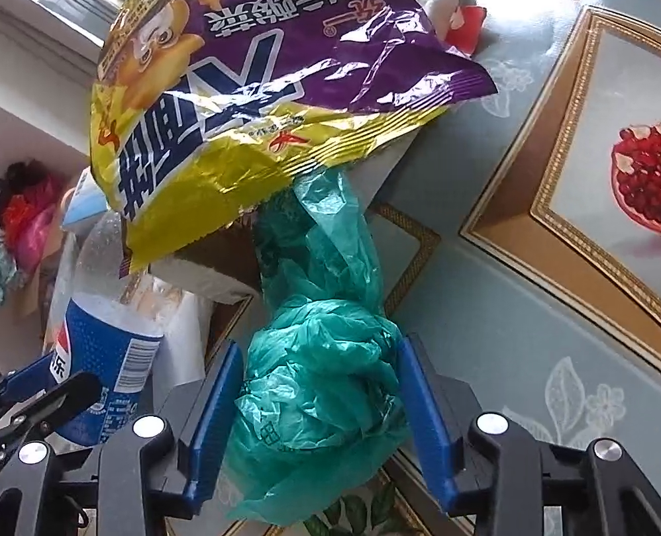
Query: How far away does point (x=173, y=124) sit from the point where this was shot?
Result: 13.7 cm
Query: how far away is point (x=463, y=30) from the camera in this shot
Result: 17.1 cm
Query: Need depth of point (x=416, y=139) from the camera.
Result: 17.7 cm
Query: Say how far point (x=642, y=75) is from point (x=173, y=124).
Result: 19.0 cm
